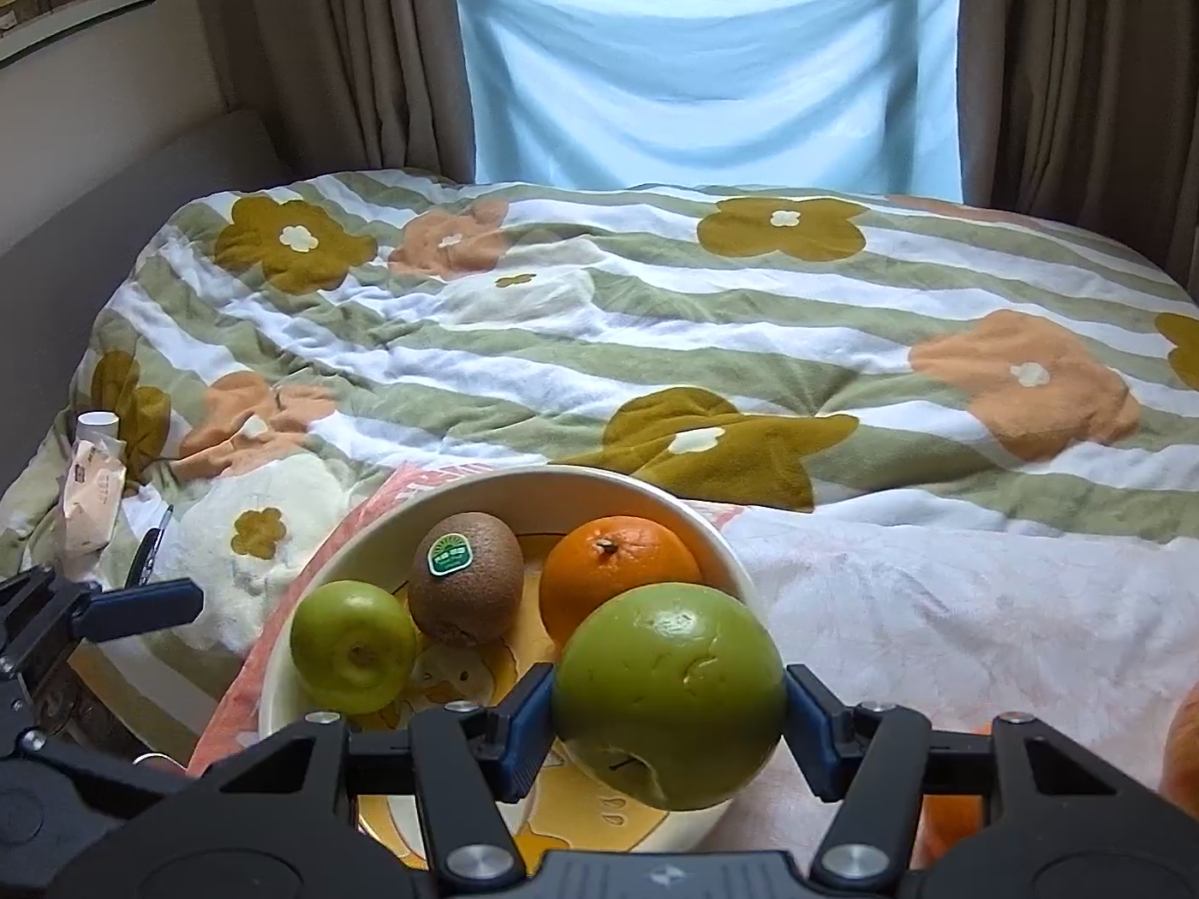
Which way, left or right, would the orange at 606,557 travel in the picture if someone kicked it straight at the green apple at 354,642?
left
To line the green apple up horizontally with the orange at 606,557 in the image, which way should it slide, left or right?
right
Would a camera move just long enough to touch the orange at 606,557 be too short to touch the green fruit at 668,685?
no
